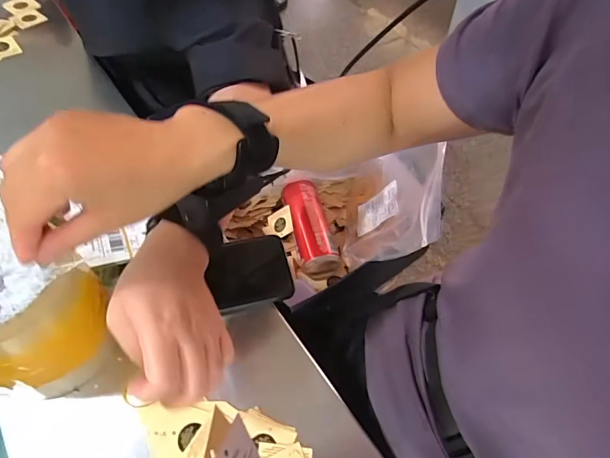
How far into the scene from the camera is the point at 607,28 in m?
0.182

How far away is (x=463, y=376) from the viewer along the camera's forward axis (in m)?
0.302

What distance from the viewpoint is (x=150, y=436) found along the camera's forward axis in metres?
0.328

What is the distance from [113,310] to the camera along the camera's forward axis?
279 mm

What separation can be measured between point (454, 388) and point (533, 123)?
0.200 meters

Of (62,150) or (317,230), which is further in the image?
(317,230)

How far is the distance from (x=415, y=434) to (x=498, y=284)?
15.3 centimetres

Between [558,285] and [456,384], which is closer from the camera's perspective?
[558,285]

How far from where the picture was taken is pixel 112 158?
219mm

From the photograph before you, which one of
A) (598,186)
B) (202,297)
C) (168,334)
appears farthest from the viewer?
(202,297)

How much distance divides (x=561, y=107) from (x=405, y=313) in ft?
0.812

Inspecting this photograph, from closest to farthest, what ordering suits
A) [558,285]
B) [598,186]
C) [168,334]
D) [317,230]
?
[598,186], [558,285], [168,334], [317,230]

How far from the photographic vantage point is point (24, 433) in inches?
13.07

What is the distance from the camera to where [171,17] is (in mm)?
396

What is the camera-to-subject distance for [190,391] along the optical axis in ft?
0.849

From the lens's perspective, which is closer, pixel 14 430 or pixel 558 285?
pixel 558 285

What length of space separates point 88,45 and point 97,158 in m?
0.473

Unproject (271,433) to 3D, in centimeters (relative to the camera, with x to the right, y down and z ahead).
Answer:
(-2.7, 16.8, 33.0)

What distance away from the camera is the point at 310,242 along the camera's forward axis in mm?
533

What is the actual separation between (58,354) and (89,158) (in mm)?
173

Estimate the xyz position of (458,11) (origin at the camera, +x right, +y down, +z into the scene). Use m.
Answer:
(0.622, -0.876, 1.610)

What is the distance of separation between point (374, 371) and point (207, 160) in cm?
26.6

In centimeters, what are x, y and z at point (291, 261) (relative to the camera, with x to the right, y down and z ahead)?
(-2.0, 4.7, 57.9)
